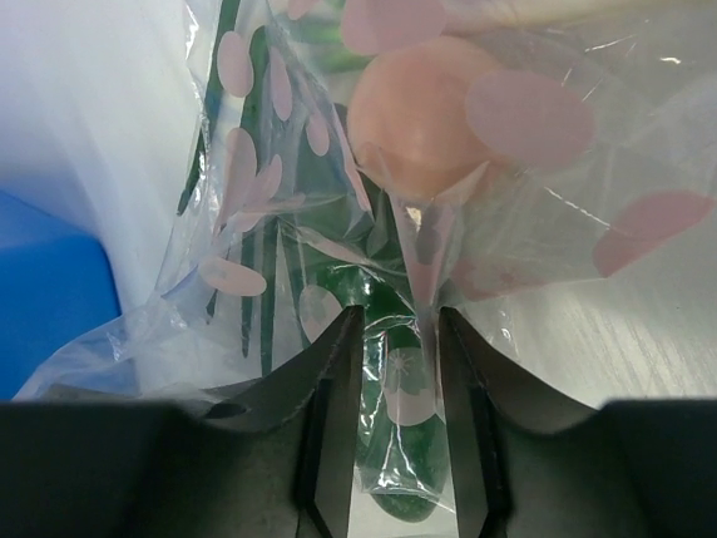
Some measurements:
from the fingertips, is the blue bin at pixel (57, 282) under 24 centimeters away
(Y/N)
N.
